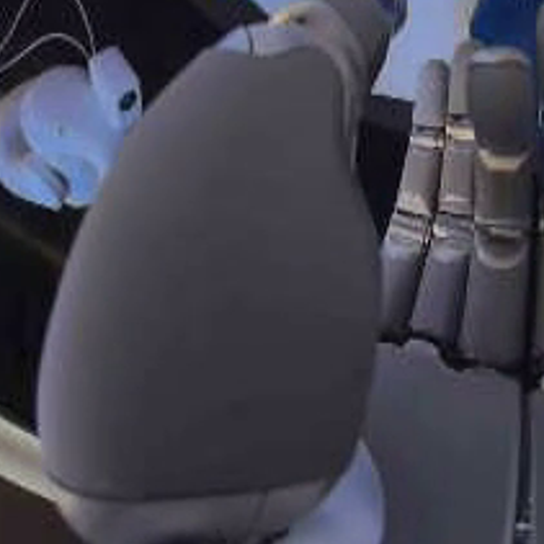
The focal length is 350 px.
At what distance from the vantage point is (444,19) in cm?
14.2

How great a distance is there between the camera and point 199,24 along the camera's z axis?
1.929ft

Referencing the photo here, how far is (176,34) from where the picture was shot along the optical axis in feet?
1.900

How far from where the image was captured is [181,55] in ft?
1.983

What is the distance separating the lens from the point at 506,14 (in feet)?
0.323

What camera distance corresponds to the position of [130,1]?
52.6cm

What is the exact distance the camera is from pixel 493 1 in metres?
0.101

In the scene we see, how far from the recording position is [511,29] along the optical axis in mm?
101
